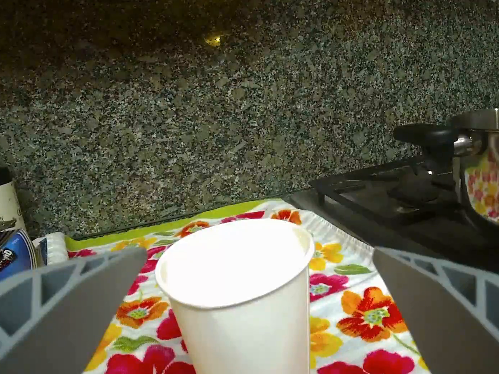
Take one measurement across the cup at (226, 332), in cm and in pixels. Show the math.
True size ~ 6.5 cm
Endpoints: (180, 331), (310, 334)
Apparent size = sqrt((310 - 180)**2 + (334 - 331)**2) = 130 px
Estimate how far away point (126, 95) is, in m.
0.57
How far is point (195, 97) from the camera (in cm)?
60.2
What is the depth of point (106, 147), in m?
0.57
